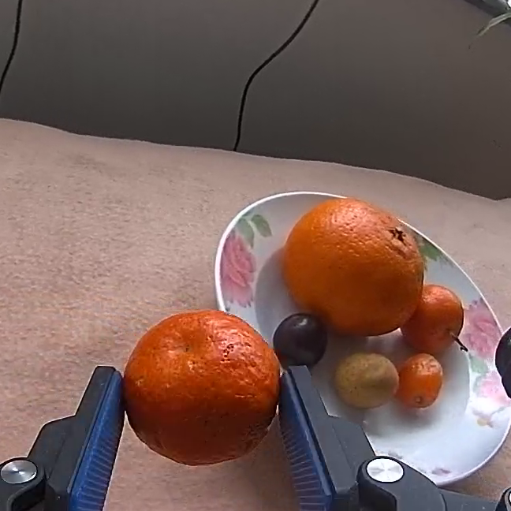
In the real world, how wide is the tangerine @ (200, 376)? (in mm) It's about 37 millimeters across.
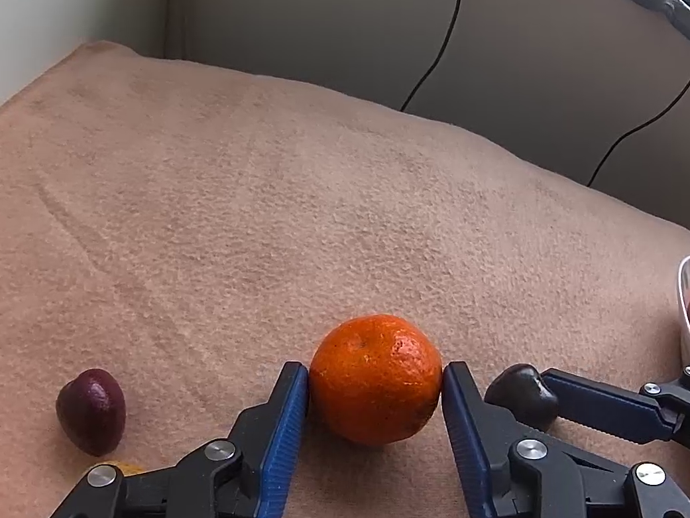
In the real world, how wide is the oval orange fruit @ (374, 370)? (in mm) It's about 37 millimeters across.
